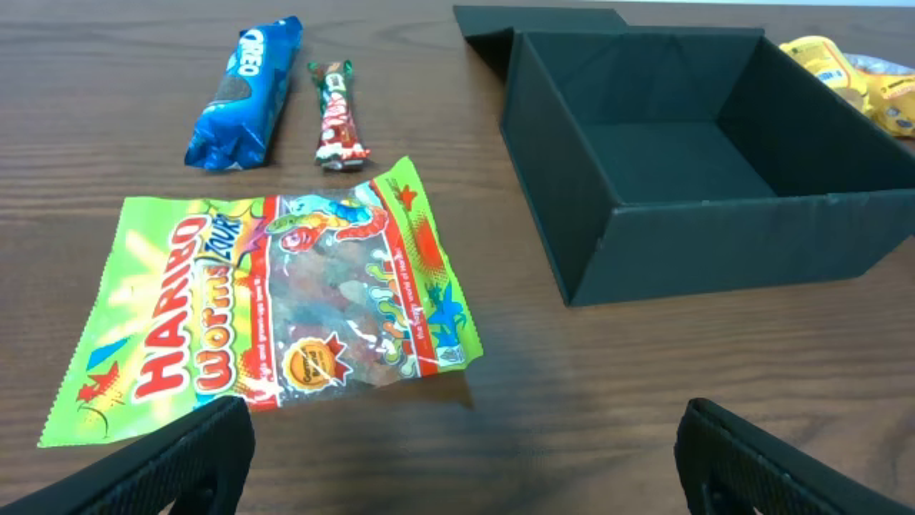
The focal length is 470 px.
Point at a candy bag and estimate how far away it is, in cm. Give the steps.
Pixel: (280, 302)
Edge pixels: (87, 326), (444, 255)
Size in pixels = √((444 − 87)² + (326 − 255)²) = 364 px
Actual size ≈ 18.1 cm
Depth = focal length × actual size / size in pixels = 470 × 18.1 / 364 = 23.4 cm
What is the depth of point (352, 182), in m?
0.320
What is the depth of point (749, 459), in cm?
7.2
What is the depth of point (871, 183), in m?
0.276
